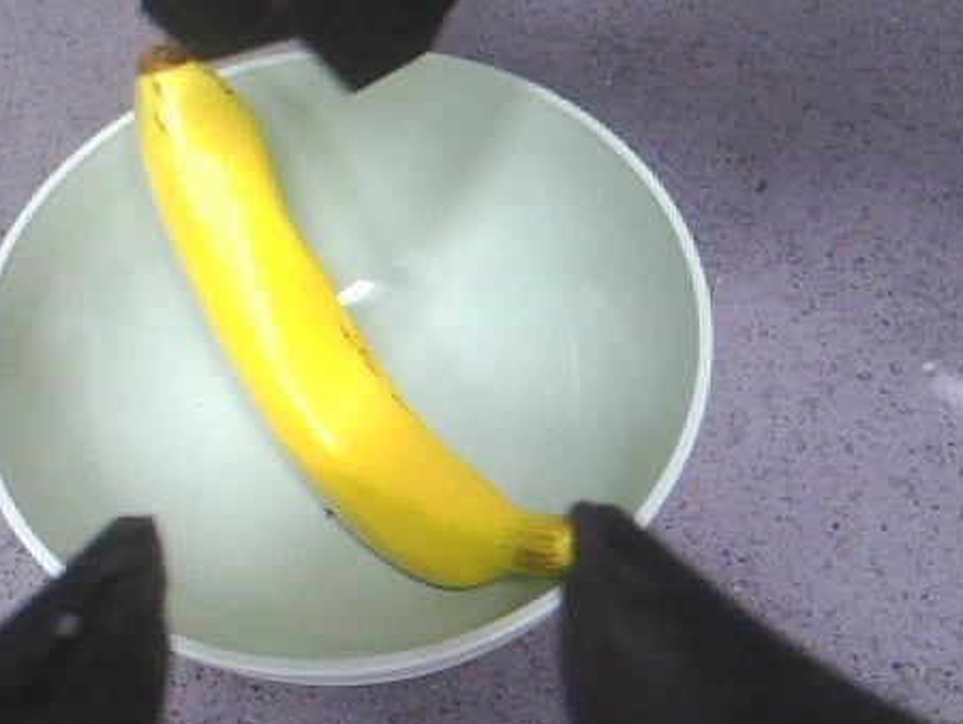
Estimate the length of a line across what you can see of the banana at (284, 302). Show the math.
Physical size ≈ 16.7 cm
Edges: (136, 109), (497, 578)
Size in the image = √((497 - 136)² + (578 - 109)²) = 592 px
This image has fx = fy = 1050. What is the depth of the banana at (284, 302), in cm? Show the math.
Depth = focal length × physical size / size in the image = 1050 × 16.7 / 592 = 29.6 cm
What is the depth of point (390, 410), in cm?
28.6
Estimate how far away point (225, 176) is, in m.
0.300
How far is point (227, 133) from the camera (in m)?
0.303
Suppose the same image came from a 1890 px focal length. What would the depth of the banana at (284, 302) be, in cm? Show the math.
Depth = focal length × physical size / size in the image = 1890 × 16.7 / 592 = 53.3 cm
